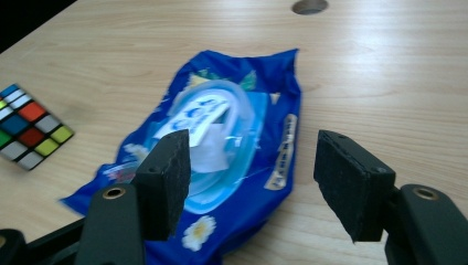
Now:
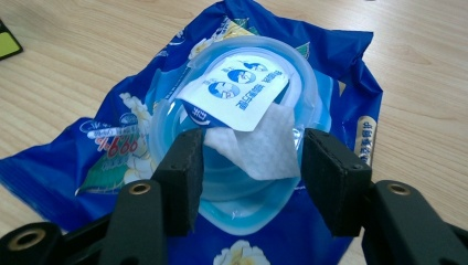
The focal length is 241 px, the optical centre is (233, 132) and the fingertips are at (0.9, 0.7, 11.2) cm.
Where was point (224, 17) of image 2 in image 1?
[189, 73]
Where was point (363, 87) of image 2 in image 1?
[290, 92]
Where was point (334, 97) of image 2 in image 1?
[270, 106]
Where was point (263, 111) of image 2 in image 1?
[204, 131]
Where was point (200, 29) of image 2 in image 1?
[177, 86]
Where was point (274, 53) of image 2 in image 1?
[221, 89]
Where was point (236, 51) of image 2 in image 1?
[196, 95]
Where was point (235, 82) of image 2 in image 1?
[190, 117]
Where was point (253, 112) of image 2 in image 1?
[198, 133]
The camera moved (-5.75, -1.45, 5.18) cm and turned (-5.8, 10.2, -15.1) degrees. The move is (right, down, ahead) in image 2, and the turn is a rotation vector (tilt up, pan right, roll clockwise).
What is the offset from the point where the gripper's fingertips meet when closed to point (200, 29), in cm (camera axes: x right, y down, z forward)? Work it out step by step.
Match in image 1: (177, 86)
Lens distortion: small
Without the rotation = (177, 86) rotated by (5.8, -10.2, 15.1) degrees = (146, 37)
Parallax in x = 146 - 200 = -54 px
Pixels from centre = 146 - 233 = -87 px
Depth = (focal length * move right - pixels from centre * move ahead) / parallax = (241 * (-5.75) - (-87) * 5.18) / (-54) = (-1385.75 - (-450.66)) / (-54) = -935.09 / (-54) = 17.3 cm
Right of the camera = (x - centre x) * depth / focal length = (200 - 233) * 17.3 / 241 = -2.4 cm
Down from the camera = (y - centre y) * depth / focal length = (29 - 132) * 17.3 / 241 = -7.4 cm
From the fingertips = (right, down, depth) - fingertips = (-2.4, -7.4, 17.3) - (0.9, 0.7, 11.2) = (-3.3, -8.1, 6.1) cm
Between the fingers? no
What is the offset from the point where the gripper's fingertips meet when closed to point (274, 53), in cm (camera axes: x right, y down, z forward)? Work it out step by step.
Match in image 1: (221, 89)
Lens distortion: small
Without the rotation = (221, 89) rotated by (5.8, -10.2, 15.1) degrees = (192, 55)
Parallax in x = 192 - 274 = -82 px
Pixels from centre = 192 - 233 = -41 px
Depth = (focal length * move right - pixels from centre * move ahead) / parallax = (241 * (-5.75) - (-41) * 5.18) / (-82) = (-1385.75 - (-212.38)) / (-82) = -1173.37 / (-82) = 14.3 cm
Right of the camera = (x - centre x) * depth / focal length = (274 - 233) * 14.3 / 241 = 2.4 cm
Down from the camera = (y - centre y) * depth / focal length = (53 - 132) * 14.3 / 241 = -4.7 cm
From the fingertips = (right, down, depth) - fingertips = (2.4, -4.7, 14.3) - (0.9, 0.7, 11.2) = (1.5, -5.4, 3.1) cm
Between the fingers? no
